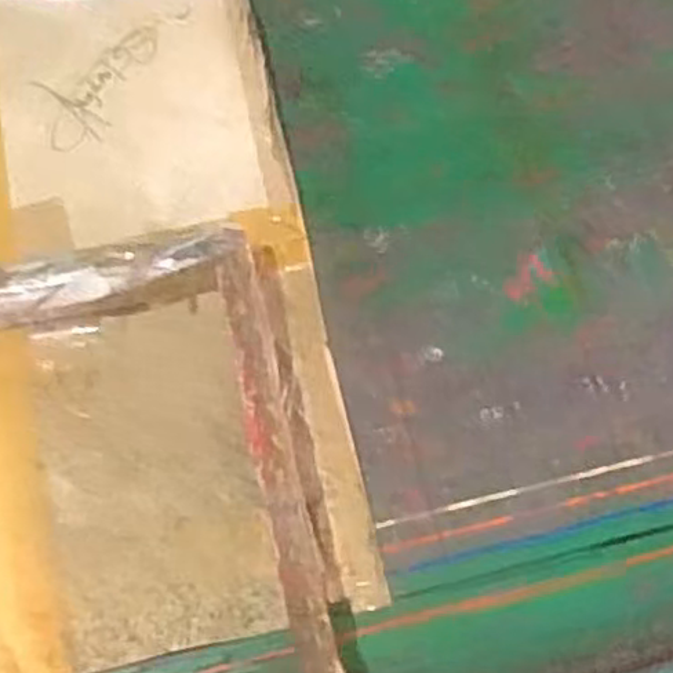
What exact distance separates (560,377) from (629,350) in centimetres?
5.4

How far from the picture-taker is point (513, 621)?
0.526 meters

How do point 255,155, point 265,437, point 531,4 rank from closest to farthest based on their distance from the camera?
point 265,437
point 255,155
point 531,4

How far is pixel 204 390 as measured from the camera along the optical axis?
60.1cm

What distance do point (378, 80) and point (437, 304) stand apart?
0.197 meters

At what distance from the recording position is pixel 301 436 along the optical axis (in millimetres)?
588

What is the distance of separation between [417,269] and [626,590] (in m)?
0.266

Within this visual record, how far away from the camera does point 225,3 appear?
744 mm

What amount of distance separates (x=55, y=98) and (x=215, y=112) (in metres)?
0.117

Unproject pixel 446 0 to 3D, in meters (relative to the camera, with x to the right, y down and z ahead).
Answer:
(0.091, -0.264, 0.777)

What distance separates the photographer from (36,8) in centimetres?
75.6

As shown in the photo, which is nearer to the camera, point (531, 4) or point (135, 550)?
point (135, 550)

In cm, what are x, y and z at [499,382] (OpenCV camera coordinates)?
(11.1, 3.2, 60.6)

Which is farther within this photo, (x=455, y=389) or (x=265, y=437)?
(x=455, y=389)

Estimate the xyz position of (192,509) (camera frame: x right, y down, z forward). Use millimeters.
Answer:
(-90, 109, 563)

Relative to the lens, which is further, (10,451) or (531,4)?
(531,4)

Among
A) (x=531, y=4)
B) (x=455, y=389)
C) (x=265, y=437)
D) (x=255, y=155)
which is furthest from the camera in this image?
(x=531, y=4)

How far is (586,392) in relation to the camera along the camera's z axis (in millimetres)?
600

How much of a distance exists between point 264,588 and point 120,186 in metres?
0.309

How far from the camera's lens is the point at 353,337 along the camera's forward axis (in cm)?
62.2

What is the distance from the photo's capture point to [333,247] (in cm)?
65.7

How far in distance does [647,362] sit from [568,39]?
0.286 meters

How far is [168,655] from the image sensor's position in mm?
519
